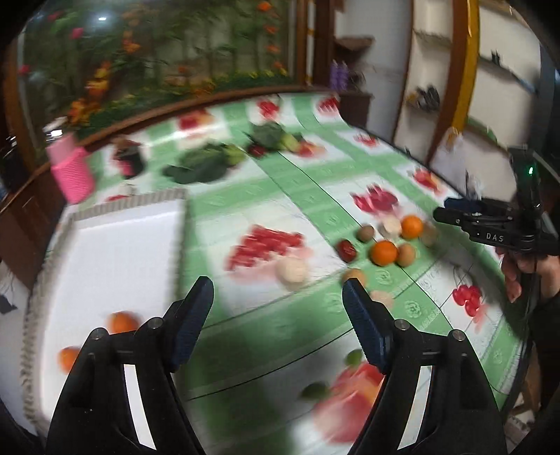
> Can you tell how far the spot at pixel column 341, row 350 is from the camera? Measure in cm.
16.0
> Please report the distance between the lens and the white tray at column 123, row 245. Measure in cm.
23.4
> What is the depth value of the dark red fruit at column 347, row 249? Measure in cm.
22.3
> Is the spot at pixel column 351, row 405 at less than 30 cm from the camera?
Yes.
> How far off is the spot at pixel column 193, row 67 from whoever took this picture? Measure in cm.
89.1
> dist the white tray at column 123, row 245 to the dark red fruit at column 347, row 249? Measure in cm.
28.1
> Report the depth value at the spot at pixel column 313, row 396. Measure in cm.
13.1
